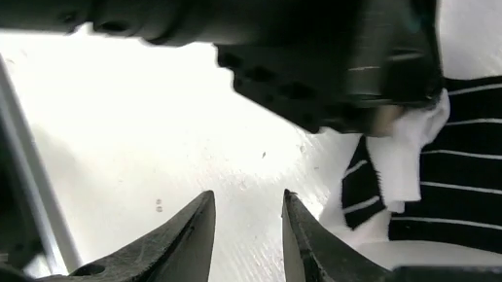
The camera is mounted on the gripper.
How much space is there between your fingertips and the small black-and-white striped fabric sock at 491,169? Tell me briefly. It measures 11.1 centimeters.
